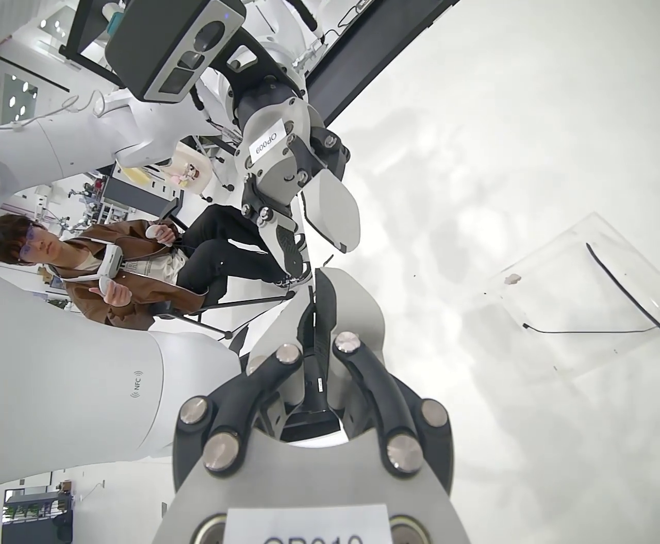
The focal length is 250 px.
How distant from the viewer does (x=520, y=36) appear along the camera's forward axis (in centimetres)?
27.1

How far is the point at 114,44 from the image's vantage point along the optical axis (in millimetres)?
115

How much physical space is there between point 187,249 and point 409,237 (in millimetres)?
1071

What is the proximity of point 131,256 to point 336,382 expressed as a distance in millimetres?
1283

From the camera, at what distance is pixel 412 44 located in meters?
0.384

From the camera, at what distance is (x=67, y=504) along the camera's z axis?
2538 millimetres

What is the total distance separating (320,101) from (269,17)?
818 mm

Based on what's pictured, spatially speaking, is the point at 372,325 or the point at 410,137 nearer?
the point at 372,325

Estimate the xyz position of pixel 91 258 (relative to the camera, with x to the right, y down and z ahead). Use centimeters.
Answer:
(-93.0, -3.7, 97.1)

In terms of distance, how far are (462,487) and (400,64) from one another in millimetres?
571

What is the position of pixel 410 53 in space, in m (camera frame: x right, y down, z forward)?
(0.147, -0.352, 0.384)

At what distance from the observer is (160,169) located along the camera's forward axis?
1647 millimetres

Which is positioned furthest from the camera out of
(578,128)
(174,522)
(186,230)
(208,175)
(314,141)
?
(208,175)

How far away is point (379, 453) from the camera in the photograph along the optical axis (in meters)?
0.061

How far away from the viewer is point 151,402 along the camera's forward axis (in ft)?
1.204

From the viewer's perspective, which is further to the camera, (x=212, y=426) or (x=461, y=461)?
(x=461, y=461)

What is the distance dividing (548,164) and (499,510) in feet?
1.057

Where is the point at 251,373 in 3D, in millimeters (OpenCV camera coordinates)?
(-22, 34, 80)

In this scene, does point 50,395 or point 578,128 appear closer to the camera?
point 578,128

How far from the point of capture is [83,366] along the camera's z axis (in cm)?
31.5

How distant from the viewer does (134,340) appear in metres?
0.401

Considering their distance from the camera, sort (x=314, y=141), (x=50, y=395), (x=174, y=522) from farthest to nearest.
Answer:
1. (x=50, y=395)
2. (x=314, y=141)
3. (x=174, y=522)

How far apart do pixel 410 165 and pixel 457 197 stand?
0.088 meters
